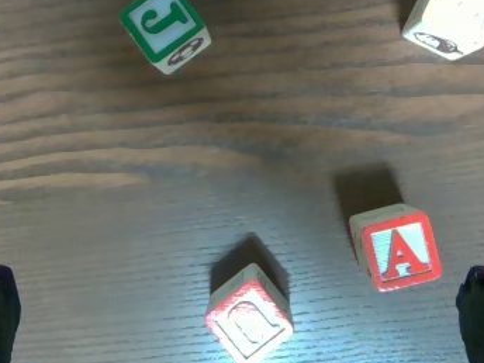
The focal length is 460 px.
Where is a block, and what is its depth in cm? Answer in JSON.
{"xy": [161, 18], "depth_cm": 20.5}
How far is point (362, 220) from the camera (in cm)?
21.4
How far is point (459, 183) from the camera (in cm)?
22.8
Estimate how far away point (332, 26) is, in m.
0.233
